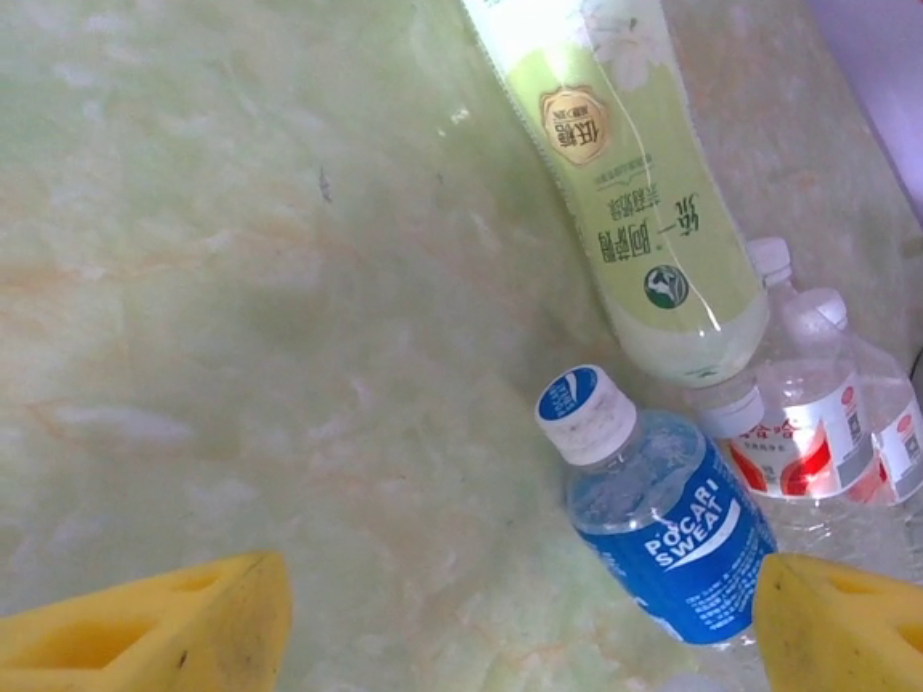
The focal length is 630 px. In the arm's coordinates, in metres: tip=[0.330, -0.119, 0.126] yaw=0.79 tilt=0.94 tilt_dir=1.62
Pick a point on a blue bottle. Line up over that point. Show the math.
Blue bottle: pixel (658, 519)
Spot straight below the gripper: (255, 488)
Gap right in the image ≈ 0.116 m
Gap up in the image ≈ -0.012 m
Image right, in the arm's axes = (cos(yaw), sin(yaw)) = (cos(0.79), sin(0.79)) = (0.704, 0.710)
Image up, in the arm's axes = (-sin(yaw), cos(yaw)) = (-0.710, 0.704)
Move = gap right × image right + gap up × image up = 0.116 × (0.704, 0.710) + (-0.012) × (-0.710, 0.704) = (0.090, 0.074) m
Target = tip + move = (0.330, -0.119) + (0.090, 0.074) = (0.420, -0.045) m
Distance to move = √(0.090² + 0.074²) = 0.117 m
Already lined up (within 0.02 m)? 0.117 ≥ 0.02, so no
